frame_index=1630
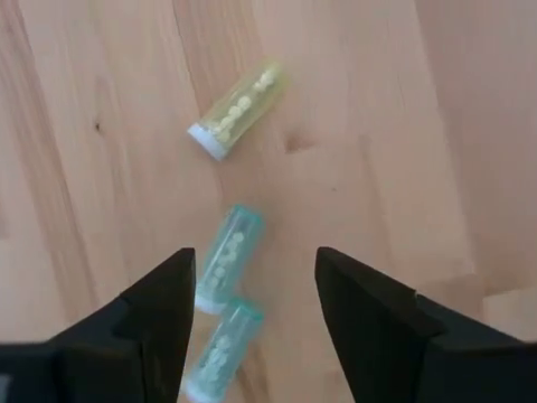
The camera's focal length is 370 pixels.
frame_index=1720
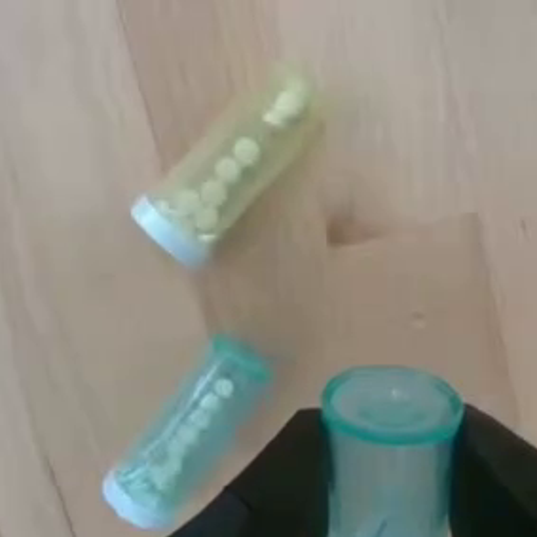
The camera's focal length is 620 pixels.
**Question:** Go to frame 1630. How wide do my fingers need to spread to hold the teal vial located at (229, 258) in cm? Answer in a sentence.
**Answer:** The true width of the teal vial located at (229, 258) is 2.5 centimeters.

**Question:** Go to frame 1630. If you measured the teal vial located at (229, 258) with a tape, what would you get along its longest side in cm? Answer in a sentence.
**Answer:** Lengthwise, the teal vial located at (229, 258) comes in at around 7.2 centimeters.

